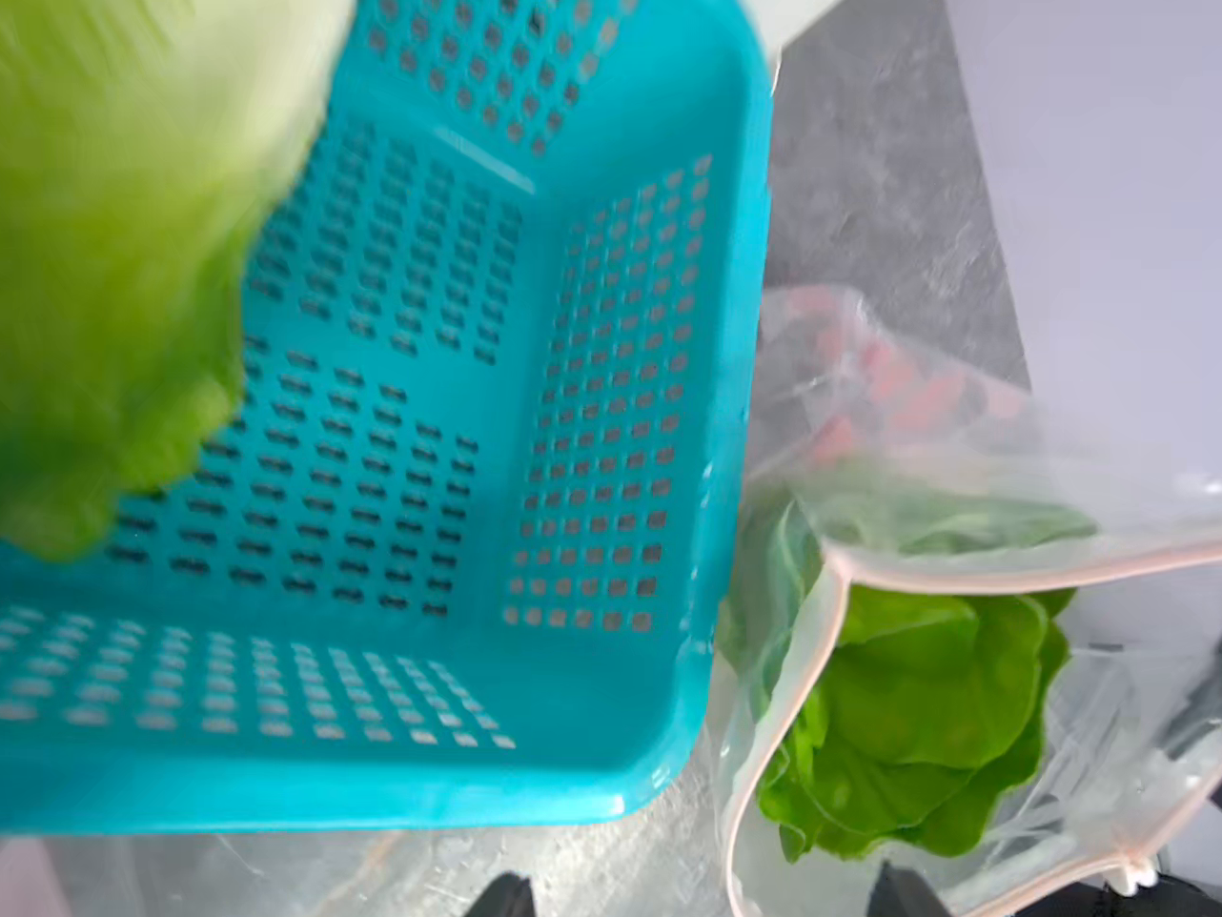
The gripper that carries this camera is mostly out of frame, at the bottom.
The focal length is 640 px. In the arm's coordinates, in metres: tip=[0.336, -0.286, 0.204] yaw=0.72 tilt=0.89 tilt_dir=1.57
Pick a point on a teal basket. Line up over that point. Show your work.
Teal basket: pixel (394, 625)
Going straight down, the gripper lands at: (498, 818)
Error right in the image ≈ 0.001 m
Error up in the image ≈ 0.046 m
Image right, in the arm's axes = (cos(yaw), sin(yaw)) = (cos(0.72), sin(0.72)) = (0.752, 0.659)
Image up, in the arm's axes = (-sin(yaw), cos(yaw)) = (-0.659, 0.752)
Move = error right × image right + error up × image up = 0.001 × (0.752, 0.659) + 0.046 × (-0.659, 0.752) = (-0.030, 0.035) m
Goal = tip + move = (0.336, -0.286) + (-0.030, 0.035) = (0.306, -0.251) m
Length of the move = √((-0.030)² + 0.035²) = 0.046 m
Lined up to begin with (within 0.02 m)? 0.046 ≥ 0.02, so no
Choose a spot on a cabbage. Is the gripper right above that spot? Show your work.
Cabbage: pixel (38, 153)
Going straight down, the gripper lands at: (498, 818)
Error right in the image ≈ -0.093 m
Error up in the image ≈ 0.125 m
Image right, in the arm's axes = (cos(yaw), sin(yaw)) = (cos(0.72), sin(0.72)) = (0.752, 0.659)
Image up, in the arm's axes = (-sin(yaw), cos(yaw)) = (-0.659, 0.752)
Move = error right × image right + error up × image up = -0.093 × (0.752, 0.659) + 0.125 × (-0.659, 0.752) = (-0.152, 0.033) m
Goal = tip + move = (0.336, -0.286) + (-0.152, 0.033) = (0.184, -0.253) m
Length of the move = √((-0.152)² + 0.033²) = 0.156 m
Lined up (within 0.02 m)? 0.156 ≥ 0.02, so no
